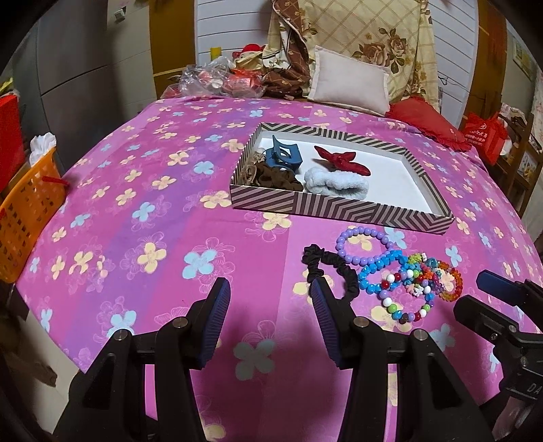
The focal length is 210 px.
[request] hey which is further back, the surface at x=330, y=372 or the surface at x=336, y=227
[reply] surface at x=336, y=227
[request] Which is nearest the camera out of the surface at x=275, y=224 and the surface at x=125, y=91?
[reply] surface at x=275, y=224
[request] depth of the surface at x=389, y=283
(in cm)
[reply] 18.4
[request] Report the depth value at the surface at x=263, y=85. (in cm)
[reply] 81.1
